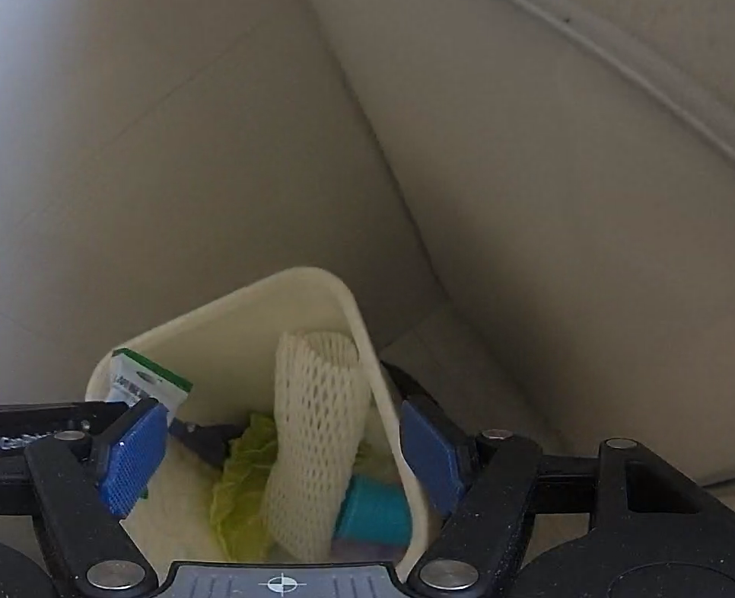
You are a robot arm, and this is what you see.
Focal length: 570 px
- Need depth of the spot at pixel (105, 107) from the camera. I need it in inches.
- 13.0 in.
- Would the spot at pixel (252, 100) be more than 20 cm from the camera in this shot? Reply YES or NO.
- YES.
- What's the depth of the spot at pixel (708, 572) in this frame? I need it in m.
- Somewhere near 0.055 m.
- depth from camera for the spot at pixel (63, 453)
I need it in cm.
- I'd say 8.0 cm.
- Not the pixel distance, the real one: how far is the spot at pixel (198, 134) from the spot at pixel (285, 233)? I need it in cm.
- Somewhere around 14.7 cm.
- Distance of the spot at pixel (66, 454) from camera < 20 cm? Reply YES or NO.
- YES.
